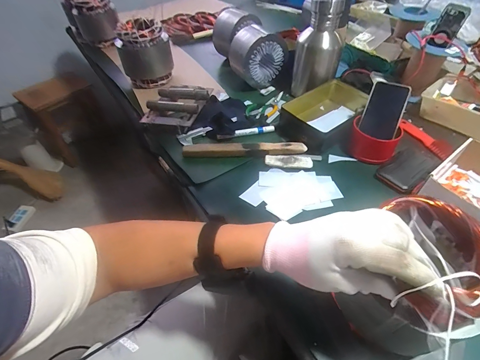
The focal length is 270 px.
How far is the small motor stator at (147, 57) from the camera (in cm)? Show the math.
Edge pixels: (143, 16), (143, 88)
Real size ≈ 21.7 cm
Apparent size = 88 − 16 = 72 px
Distance from the camera = focal length × real size ÷ apparent size = 270 × 21.7 ÷ 72 = 81.4 cm
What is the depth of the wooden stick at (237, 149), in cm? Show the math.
Edge pixels: (182, 151), (307, 148)
Real size ≈ 28.4 cm
Apparent size = √((307 − 182)² + (151 − 148)²) = 125 px
Distance from the camera = focal length × real size ÷ apparent size = 270 × 28.4 ÷ 125 = 61.3 cm
